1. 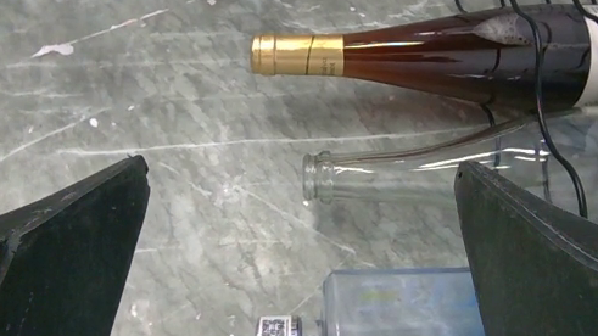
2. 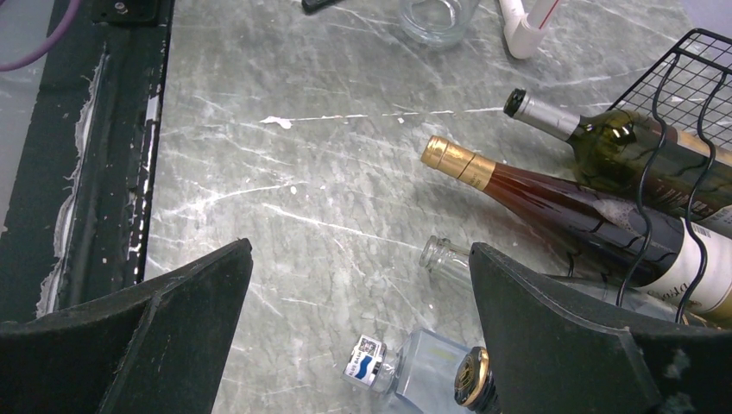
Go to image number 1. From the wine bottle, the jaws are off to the left as seen in the photo.
